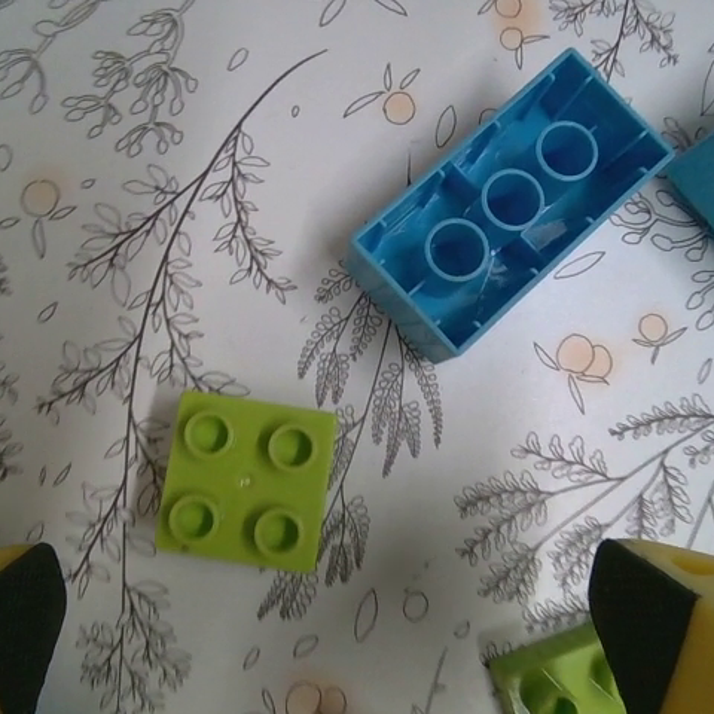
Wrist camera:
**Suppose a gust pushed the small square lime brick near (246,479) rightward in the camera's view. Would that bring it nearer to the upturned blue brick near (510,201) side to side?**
yes

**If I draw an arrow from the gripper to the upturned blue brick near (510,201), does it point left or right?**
right

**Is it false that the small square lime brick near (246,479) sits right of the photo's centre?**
yes

